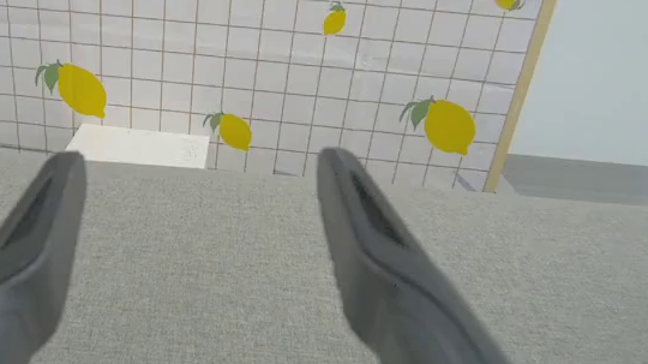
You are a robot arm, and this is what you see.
Q1. Pixel [125, 18]: more than 1000 millimeters from the lens or not?
A1. no

Q2. distance from camera to pixel [289, 352]?
A2. about 290 millimeters

Q3. I want to know how far pixel [115, 232] is from the camera.
A3. about 342 millimeters

Q4. Depth to pixel [185, 268], please.
A4. about 325 millimeters

Q5. What's the z-distance of pixel [503, 282] from the camera?
A5. about 369 millimeters

Q6. Let me check the distance from pixel [115, 232] to pixel [503, 282].
A6. about 223 millimeters

Q7. Is pixel [163, 67] located more distant from the camera compared to pixel [82, 316]?
A7. yes

